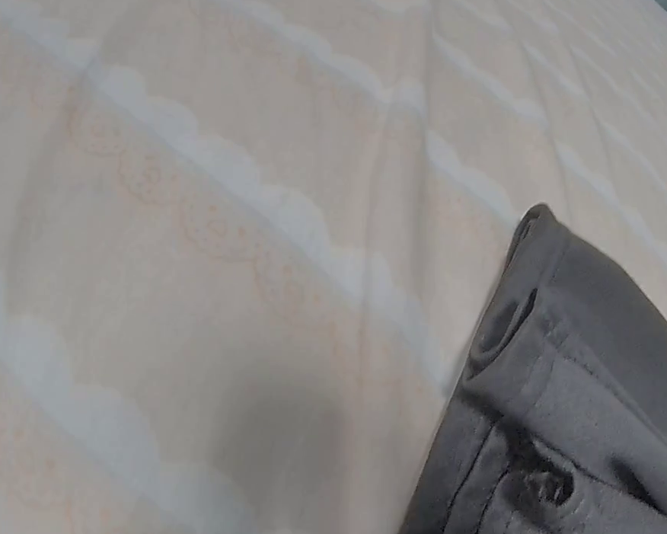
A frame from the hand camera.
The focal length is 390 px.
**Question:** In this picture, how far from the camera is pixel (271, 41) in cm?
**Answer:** 17.3cm

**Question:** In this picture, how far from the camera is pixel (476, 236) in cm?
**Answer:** 14.5cm

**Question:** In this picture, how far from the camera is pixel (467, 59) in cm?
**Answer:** 21.1cm

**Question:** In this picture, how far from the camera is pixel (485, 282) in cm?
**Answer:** 13.6cm

